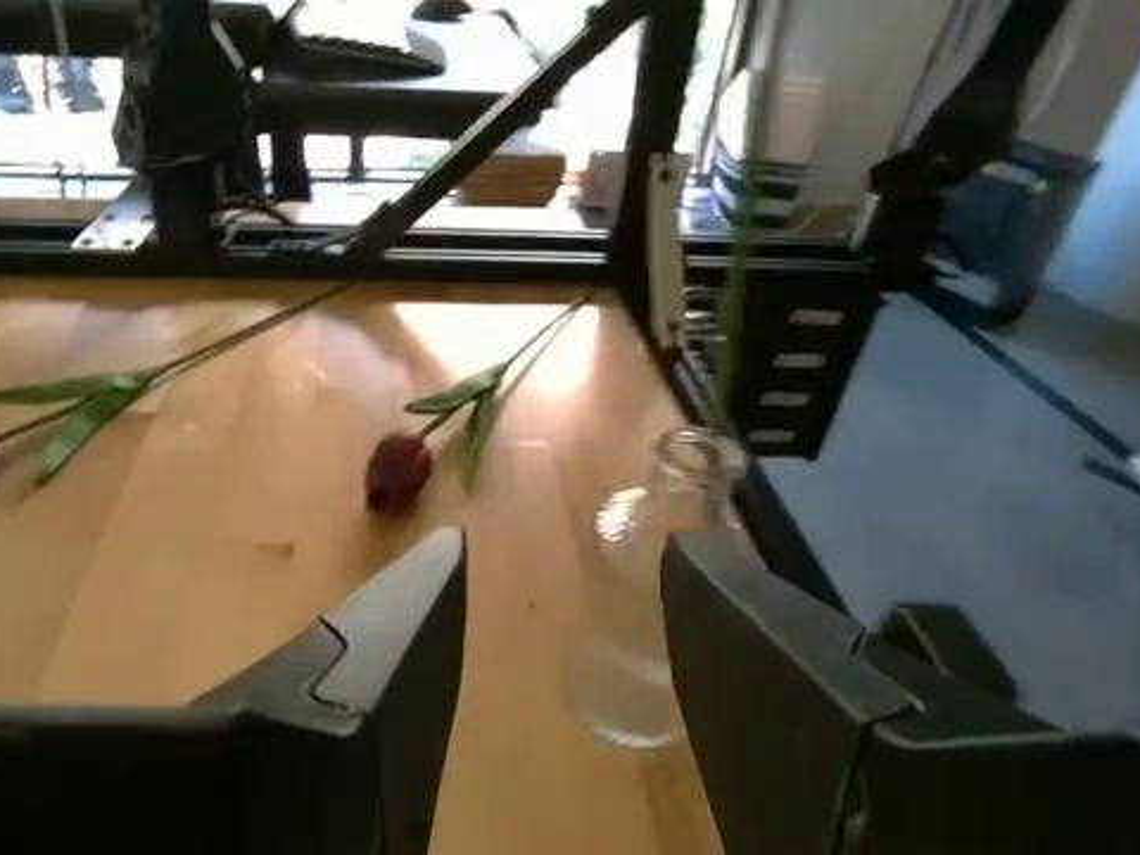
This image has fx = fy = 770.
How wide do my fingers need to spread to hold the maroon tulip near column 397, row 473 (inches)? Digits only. 1.3
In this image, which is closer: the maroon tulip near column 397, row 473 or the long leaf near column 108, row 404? maroon tulip
